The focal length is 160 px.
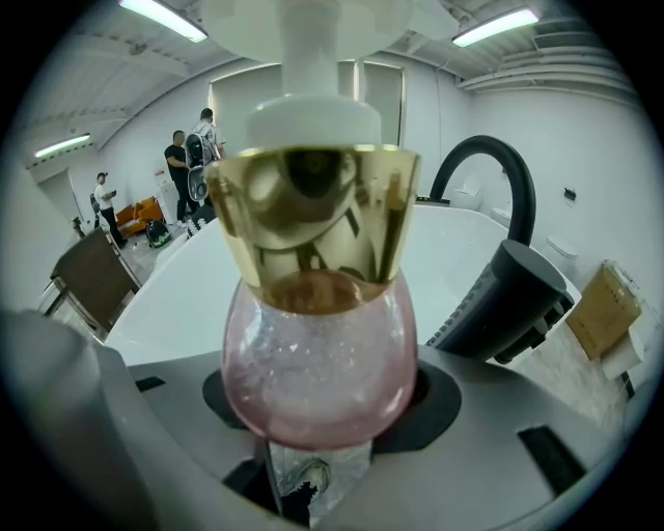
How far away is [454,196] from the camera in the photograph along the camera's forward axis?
7.144ft

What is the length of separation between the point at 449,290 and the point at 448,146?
310.8cm

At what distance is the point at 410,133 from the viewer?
2135 mm

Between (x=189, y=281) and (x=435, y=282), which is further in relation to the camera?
(x=435, y=282)

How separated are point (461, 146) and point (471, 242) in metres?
0.845

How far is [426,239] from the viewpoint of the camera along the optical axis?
2.458 ft

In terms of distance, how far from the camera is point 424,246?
76.0 centimetres

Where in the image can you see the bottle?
[317,341]

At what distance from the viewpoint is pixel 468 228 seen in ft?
2.403

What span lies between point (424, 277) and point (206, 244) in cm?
108.4

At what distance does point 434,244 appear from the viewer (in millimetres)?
760

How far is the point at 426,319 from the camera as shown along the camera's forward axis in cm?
69.7

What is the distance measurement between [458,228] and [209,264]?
4.028ft

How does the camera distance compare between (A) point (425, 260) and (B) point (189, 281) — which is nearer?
(B) point (189, 281)

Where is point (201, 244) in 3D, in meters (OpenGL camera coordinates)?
(-0.511, 0.070, -0.501)

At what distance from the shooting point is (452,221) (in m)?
0.741

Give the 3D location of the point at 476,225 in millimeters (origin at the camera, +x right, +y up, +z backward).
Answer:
(832, 212, -704)
